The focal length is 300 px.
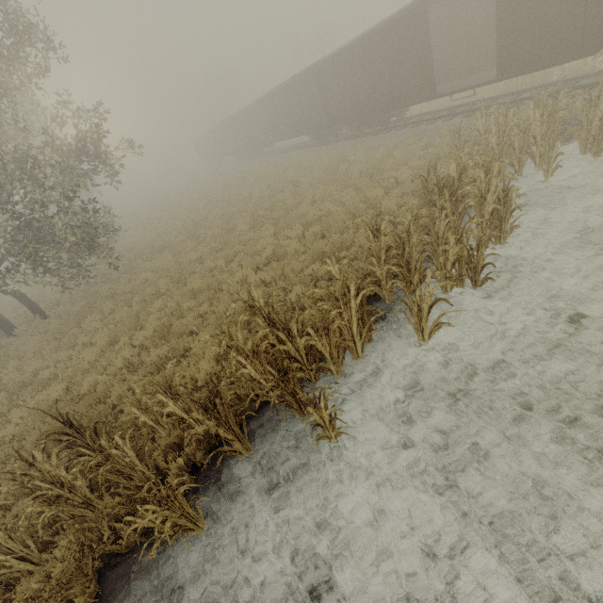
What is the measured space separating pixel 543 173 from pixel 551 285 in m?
5.23

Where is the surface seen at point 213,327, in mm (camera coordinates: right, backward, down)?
(-2134, -7305, 628)

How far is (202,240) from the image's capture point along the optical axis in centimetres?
1463

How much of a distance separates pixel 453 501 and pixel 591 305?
399 cm

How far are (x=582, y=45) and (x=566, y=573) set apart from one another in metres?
14.1

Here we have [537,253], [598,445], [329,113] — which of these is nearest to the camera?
[598,445]

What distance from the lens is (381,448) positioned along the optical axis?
4285mm

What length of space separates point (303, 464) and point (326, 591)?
1.40 m

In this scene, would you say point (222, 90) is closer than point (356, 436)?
No

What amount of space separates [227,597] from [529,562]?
10.8ft

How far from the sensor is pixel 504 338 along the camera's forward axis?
5.00 m

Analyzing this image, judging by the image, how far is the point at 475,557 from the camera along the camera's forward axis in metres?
3.14

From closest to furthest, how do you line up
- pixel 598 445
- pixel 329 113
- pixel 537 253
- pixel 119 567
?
pixel 598 445 → pixel 119 567 → pixel 537 253 → pixel 329 113

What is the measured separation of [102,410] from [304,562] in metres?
4.78

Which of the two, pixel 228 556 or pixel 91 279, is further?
pixel 91 279

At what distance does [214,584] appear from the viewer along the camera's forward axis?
12.0 ft

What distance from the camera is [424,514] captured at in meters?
3.56

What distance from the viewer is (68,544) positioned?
386cm

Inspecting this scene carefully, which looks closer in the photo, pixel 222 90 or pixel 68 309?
pixel 68 309

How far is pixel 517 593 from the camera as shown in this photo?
288cm

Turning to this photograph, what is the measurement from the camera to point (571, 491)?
3307 mm

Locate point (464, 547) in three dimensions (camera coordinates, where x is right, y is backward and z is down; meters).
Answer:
(1.75, -3.23, 2.64)

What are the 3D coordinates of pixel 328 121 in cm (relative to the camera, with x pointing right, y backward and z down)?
(188, -2112, -1264)
